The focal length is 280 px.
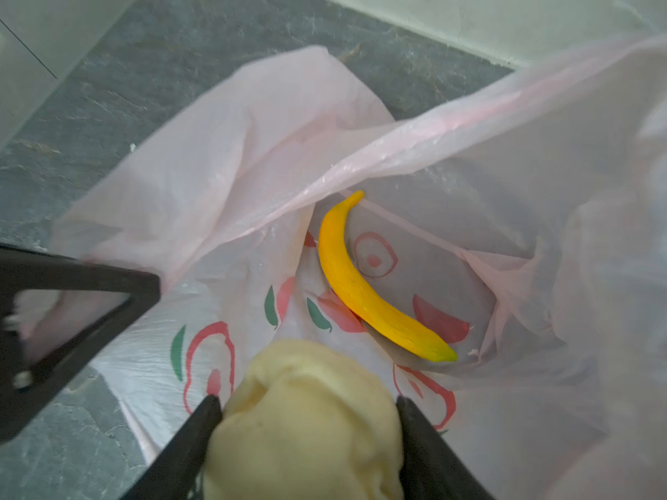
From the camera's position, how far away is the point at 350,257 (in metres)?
0.314

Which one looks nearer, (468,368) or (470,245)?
(468,368)

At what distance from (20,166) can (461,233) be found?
54.5 cm

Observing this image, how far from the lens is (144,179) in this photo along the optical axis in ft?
0.498

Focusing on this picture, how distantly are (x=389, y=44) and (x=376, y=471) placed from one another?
46.7cm

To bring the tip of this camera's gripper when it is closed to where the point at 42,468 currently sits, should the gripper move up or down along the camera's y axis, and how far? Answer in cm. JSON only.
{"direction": "down", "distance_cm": 14.2}

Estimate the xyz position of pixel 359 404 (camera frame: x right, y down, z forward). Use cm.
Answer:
(0.7, 4.2, 8.2)

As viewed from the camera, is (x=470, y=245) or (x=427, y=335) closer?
(x=427, y=335)

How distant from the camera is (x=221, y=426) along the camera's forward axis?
0.079 m

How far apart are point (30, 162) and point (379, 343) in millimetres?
471

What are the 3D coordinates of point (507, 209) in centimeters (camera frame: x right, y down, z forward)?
(19.8, -4.3, 34.0)

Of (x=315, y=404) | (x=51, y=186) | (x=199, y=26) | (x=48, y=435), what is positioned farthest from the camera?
(x=199, y=26)

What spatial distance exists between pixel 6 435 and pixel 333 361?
0.400 ft

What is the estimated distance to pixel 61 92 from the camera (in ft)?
1.166

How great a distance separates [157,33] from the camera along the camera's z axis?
393mm

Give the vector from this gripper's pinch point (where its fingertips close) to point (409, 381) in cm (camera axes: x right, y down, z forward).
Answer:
(7.5, 5.8, 15.8)

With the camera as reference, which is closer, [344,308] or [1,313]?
[1,313]

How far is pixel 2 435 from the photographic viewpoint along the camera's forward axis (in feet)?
0.297

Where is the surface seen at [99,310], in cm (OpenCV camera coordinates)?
(-11.6, 2.8, 13.0)

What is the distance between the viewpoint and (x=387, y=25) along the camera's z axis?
0.413 m

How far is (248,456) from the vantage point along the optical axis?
0.073 meters

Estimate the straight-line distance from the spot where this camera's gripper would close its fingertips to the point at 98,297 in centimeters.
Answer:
11.6

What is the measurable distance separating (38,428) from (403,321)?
1.195 feet

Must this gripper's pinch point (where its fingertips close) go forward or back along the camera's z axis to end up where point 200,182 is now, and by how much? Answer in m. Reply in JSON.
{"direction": "forward", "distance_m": 0.059}

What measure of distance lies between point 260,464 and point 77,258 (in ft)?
0.446

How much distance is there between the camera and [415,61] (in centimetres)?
39.7

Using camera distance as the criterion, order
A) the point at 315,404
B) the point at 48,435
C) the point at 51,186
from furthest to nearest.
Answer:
1. the point at 51,186
2. the point at 48,435
3. the point at 315,404
